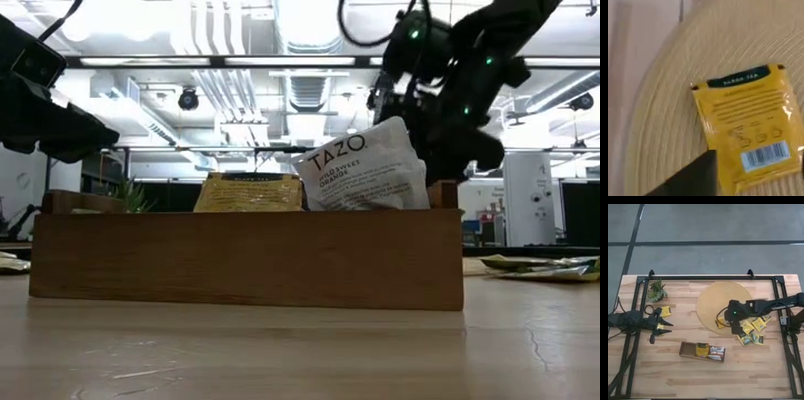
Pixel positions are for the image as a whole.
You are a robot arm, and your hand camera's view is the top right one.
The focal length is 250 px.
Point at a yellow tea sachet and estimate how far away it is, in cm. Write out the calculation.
Pixel: (749, 126)
Edge pixels: (737, 72), (768, 181)
Size in the image = sqrt((768 - 737)^2 + (181 - 72)^2) = 113 px
True size ≈ 7.4 cm
Depth = focal length * true size / size in the image = 250 * 7.4 / 113 = 16.4 cm
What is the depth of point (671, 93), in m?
0.165
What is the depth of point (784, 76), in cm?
17.2
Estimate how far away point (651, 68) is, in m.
0.167
